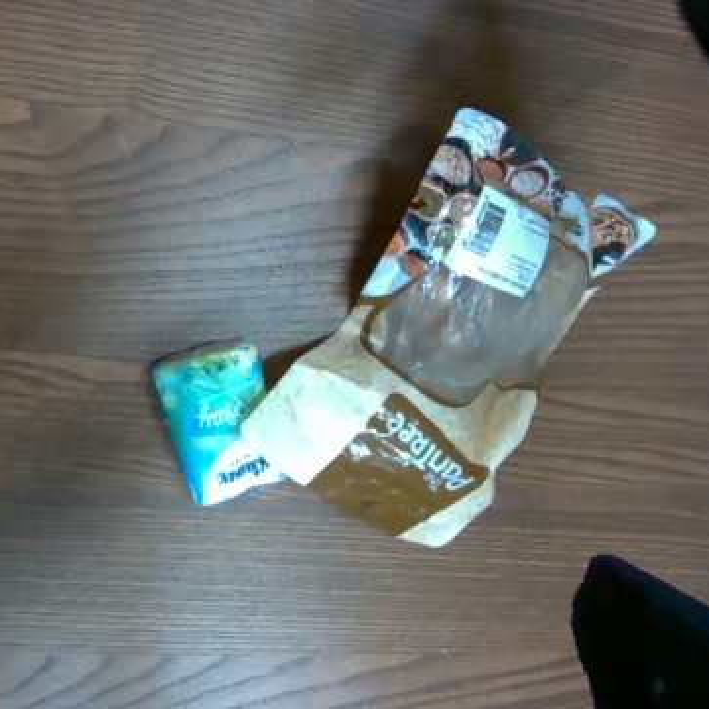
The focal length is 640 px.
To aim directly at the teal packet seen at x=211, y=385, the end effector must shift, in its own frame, down.
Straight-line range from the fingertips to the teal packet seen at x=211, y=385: 8.5 in.
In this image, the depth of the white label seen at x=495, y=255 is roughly 11.6 in.
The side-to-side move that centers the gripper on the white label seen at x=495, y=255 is 4.1 in to the right.
